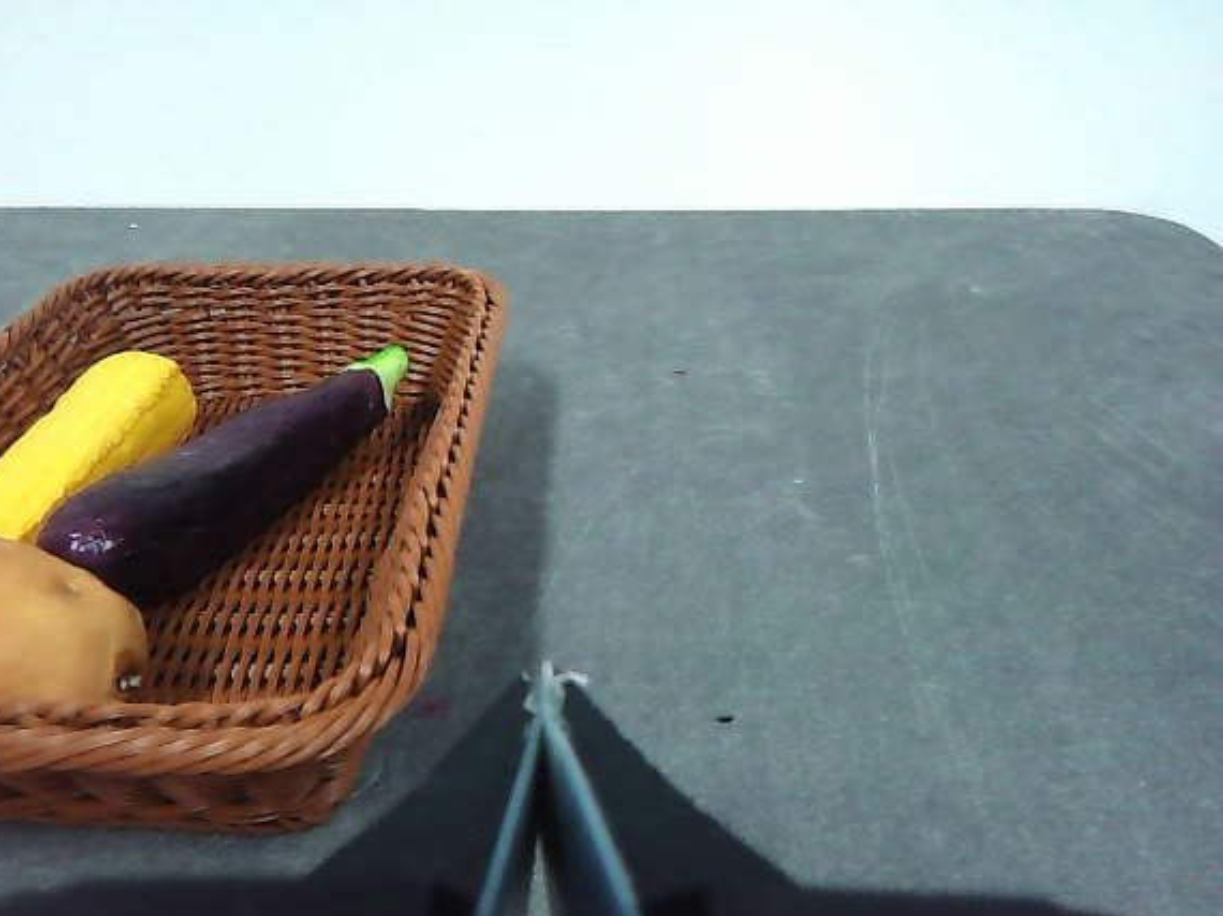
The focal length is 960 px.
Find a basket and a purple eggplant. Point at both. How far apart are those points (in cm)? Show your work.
Basket: pixel (301, 644), depth ≈ 30.6 cm
Purple eggplant: pixel (153, 526), depth ≈ 29.4 cm
Offset across the image ≈ 5.6 cm
Depth offset = 30.6 - 29.4 = 1.2 cm
Total distance = √(offset across the image² + depth offset²) = √(5.6² + 1.2²) = 5.7 cm
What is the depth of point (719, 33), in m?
0.65
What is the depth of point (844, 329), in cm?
53.2
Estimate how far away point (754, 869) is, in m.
0.08
